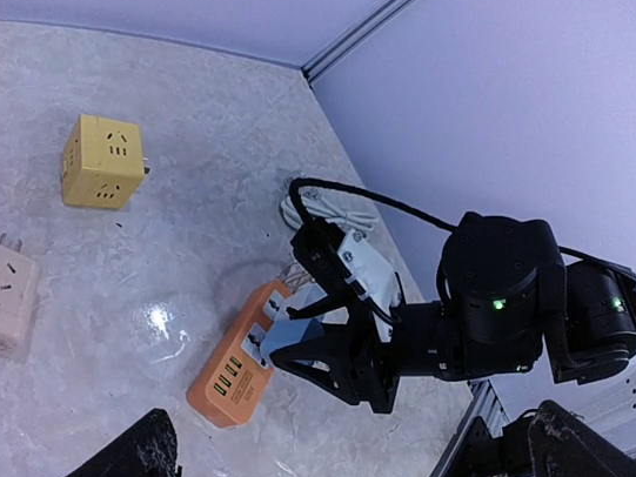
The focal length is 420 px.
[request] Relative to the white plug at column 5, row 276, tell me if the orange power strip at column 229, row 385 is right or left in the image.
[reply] right
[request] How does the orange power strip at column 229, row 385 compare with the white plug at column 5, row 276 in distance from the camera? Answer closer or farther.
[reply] farther
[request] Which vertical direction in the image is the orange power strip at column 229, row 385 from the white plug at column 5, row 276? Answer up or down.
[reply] down
